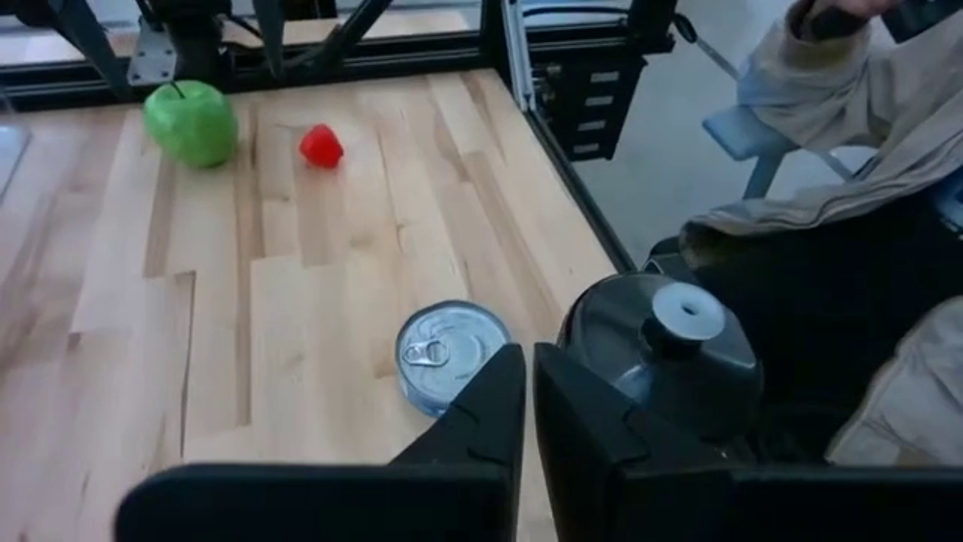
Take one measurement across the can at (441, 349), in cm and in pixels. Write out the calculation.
Actual span ~ 8.5 cm
Edges: (402, 391), (482, 307)
Span in the image = sqrt((482 - 402)**2 + (391 - 307)**2) = 116 px
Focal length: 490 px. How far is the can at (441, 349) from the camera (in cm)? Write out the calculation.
Depth = focal length * actual span / span in the image = 490 * 8.5 / 116 = 35.9 cm
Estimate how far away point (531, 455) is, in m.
0.337
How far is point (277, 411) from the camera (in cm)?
34.5
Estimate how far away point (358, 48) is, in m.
0.634
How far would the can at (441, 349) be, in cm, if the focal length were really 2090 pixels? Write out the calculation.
Depth = focal length * actual span / span in the image = 2090 * 8.5 / 116 = 153.1 cm
